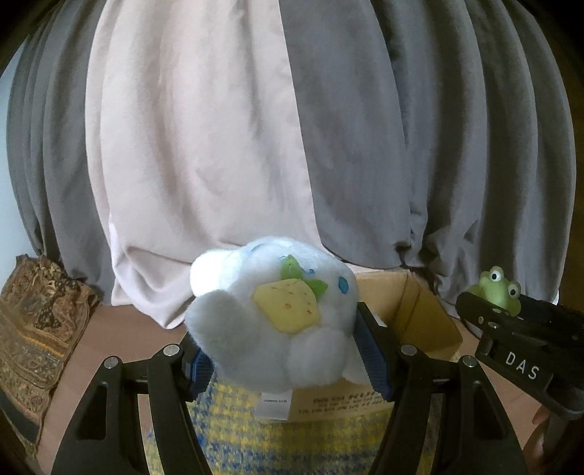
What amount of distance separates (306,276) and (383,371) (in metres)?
0.055

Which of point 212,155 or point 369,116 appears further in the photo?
point 212,155

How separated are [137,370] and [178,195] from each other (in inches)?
13.04

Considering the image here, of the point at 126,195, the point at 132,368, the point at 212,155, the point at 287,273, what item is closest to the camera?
the point at 132,368

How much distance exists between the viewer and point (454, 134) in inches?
10.96

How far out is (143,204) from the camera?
28.8 centimetres

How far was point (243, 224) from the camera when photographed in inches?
15.58

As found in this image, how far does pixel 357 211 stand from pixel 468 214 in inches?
8.30

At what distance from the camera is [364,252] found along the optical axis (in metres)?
0.453

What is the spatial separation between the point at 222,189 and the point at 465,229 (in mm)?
431

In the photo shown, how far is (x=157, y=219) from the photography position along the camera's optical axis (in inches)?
12.07

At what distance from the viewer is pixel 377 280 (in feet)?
0.992

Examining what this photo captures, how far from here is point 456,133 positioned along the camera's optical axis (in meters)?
0.271

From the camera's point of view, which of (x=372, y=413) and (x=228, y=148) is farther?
(x=228, y=148)

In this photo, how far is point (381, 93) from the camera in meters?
0.256

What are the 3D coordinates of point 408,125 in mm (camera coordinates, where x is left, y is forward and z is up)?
(-197, 293, 204)

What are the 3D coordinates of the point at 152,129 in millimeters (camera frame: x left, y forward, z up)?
(209, 260, 181)

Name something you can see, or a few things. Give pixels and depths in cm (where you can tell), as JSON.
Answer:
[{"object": "patterned brown fabric", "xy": [33, 322]}, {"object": "white plush toy", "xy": [272, 318], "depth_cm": 8.4}, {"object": "open cardboard box", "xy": [423, 314], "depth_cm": 26.1}]
